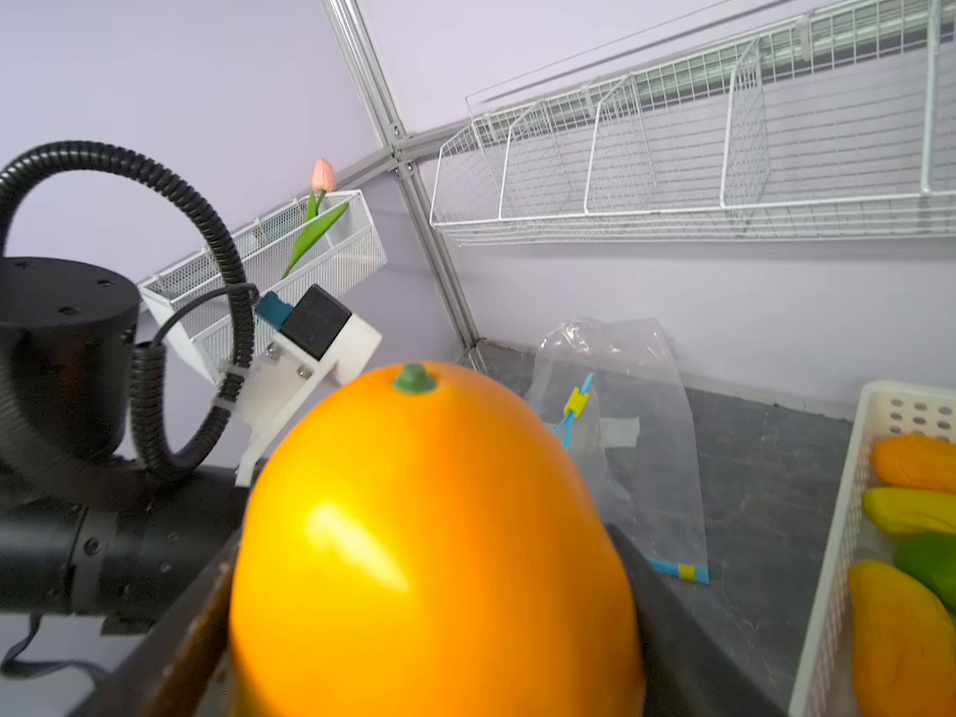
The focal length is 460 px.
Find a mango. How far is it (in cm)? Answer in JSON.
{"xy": [430, 536], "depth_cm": 6.4}
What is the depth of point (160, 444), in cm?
18.0
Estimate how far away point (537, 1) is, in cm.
52.7
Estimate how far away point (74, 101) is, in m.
0.53
